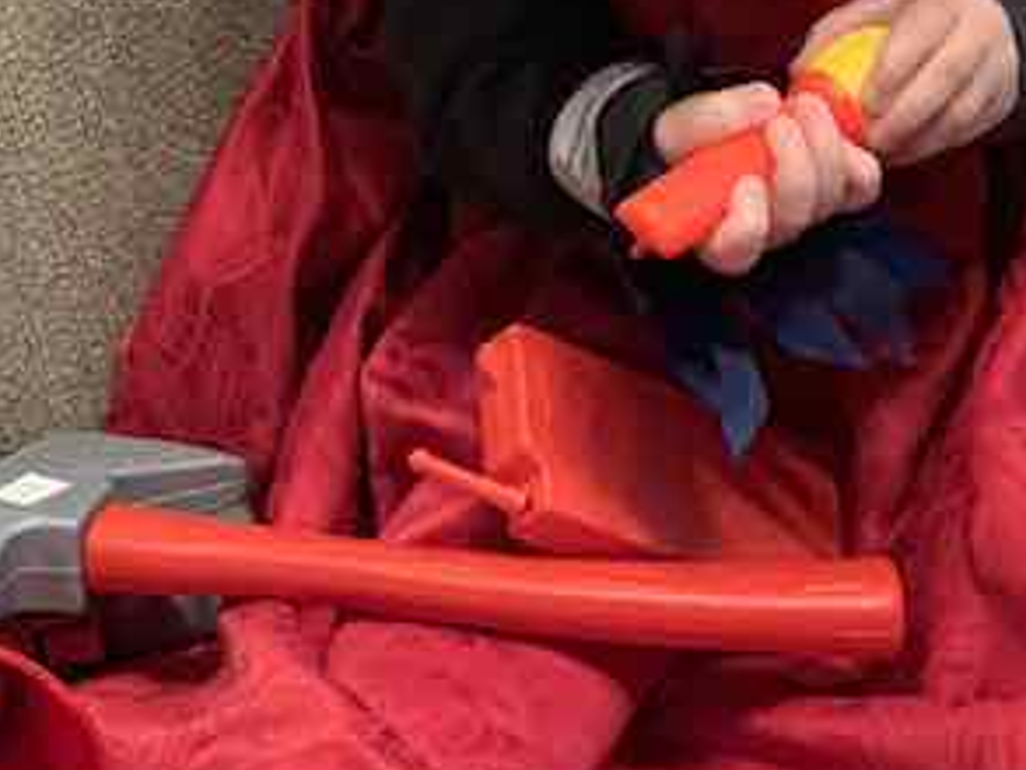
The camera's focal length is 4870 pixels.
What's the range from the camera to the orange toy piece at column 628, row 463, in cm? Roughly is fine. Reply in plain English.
Measured from the camera, the orange toy piece at column 628, row 463 is 142 centimetres away.

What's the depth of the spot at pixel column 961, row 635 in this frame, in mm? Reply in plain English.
From where the picture was taken, the spot at pixel column 961, row 635 is about 1384 millimetres away.

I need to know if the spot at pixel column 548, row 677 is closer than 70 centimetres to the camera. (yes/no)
No

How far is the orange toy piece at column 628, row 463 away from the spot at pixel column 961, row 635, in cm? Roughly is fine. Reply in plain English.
Measured in 3D, the distance from the orange toy piece at column 628, row 463 to the spot at pixel column 961, row 635 is 11 centimetres.

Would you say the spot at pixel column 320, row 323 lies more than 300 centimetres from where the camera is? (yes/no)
No

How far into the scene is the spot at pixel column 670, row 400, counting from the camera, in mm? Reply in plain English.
The spot at pixel column 670, row 400 sits 1448 millimetres from the camera.

